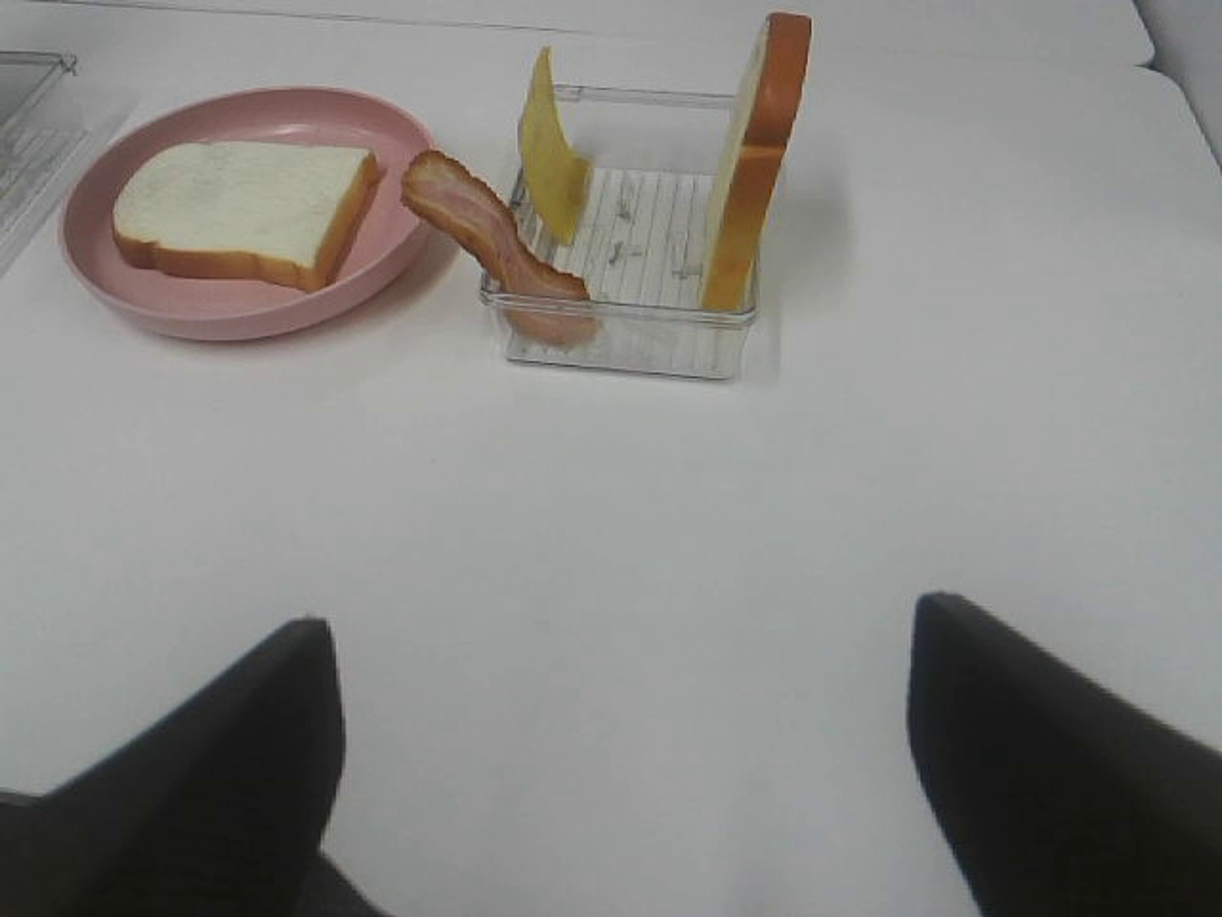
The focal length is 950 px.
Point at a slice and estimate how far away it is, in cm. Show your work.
Location: (226, 209)
Opposite edges: (117, 200), (359, 221)
Size in pixels = √((359 − 117)² + (221 − 200)²) = 243 px
Real size ≈ 13.4 cm
Depth = focal length × real size ÷ size in pixels = 950 × 13.4 ÷ 243 = 52.4 cm
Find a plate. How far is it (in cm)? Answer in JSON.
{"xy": [184, 306], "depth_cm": 51.0}
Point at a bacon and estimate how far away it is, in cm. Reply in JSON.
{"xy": [443, 191], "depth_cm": 44.8}
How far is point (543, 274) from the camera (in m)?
0.46
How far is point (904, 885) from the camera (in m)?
0.33
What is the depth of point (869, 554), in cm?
41.1
